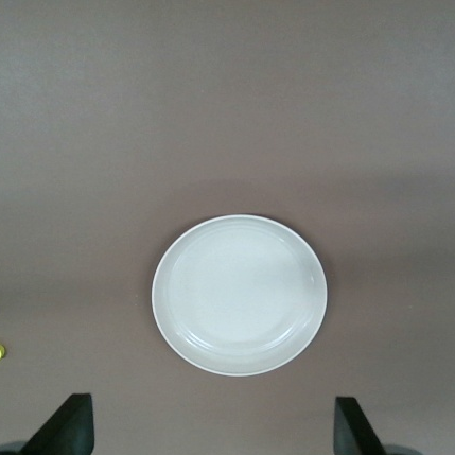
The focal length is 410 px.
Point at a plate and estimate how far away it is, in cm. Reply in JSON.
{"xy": [240, 283], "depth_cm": 47.8}
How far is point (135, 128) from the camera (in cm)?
42.7
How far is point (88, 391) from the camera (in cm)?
52.4
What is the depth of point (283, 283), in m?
0.478
